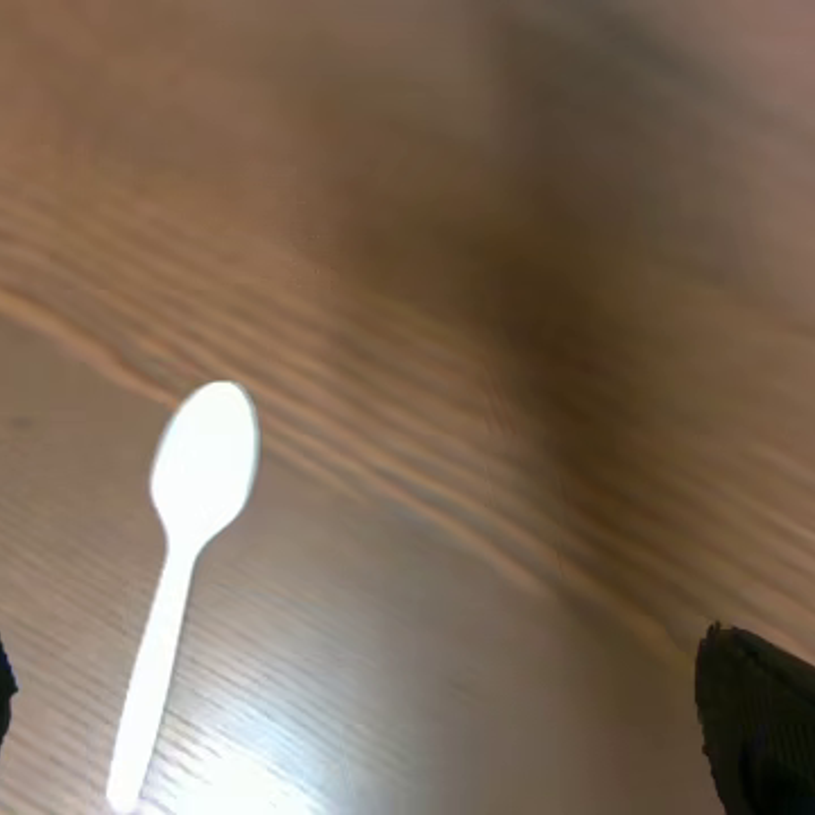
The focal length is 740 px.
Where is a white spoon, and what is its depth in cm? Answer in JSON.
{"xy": [207, 460], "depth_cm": 30.1}
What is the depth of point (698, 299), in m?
0.30
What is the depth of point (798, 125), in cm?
31.2
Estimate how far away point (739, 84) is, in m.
0.32
